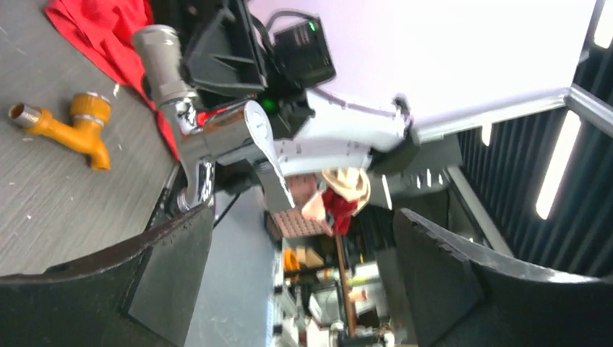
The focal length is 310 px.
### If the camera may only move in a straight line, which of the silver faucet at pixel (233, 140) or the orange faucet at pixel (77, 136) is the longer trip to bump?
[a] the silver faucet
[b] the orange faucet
b

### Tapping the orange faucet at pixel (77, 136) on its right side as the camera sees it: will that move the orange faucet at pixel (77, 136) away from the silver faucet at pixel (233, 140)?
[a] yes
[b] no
a

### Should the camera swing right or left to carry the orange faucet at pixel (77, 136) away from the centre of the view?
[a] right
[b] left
a

